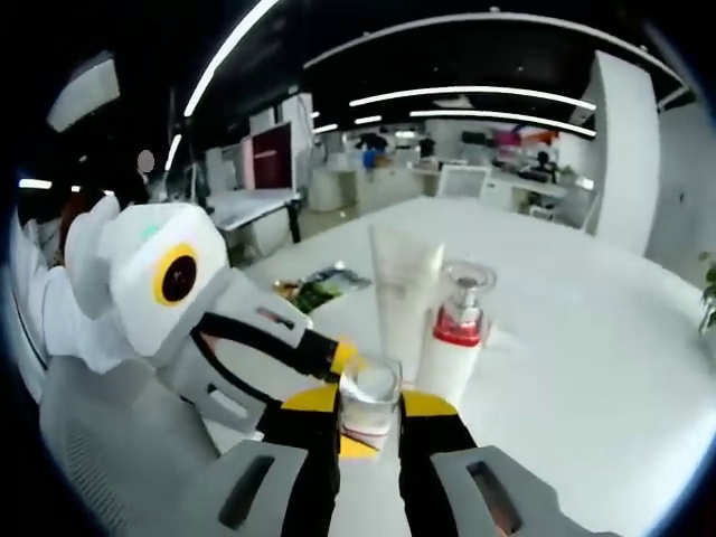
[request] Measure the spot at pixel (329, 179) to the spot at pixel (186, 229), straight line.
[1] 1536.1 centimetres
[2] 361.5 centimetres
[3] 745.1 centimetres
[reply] [2] 361.5 centimetres
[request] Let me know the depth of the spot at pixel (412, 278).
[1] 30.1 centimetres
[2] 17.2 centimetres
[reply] [2] 17.2 centimetres
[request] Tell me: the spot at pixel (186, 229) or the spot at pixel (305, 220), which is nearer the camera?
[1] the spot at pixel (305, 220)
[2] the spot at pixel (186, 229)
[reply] [2] the spot at pixel (186, 229)
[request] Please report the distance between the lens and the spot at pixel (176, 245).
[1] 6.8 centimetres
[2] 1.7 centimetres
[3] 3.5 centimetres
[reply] [1] 6.8 centimetres
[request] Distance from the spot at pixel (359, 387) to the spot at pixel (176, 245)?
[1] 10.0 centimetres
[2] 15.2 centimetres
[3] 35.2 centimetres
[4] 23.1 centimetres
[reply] [1] 10.0 centimetres
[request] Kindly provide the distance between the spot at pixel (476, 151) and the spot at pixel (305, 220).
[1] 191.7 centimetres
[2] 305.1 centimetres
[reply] [2] 305.1 centimetres
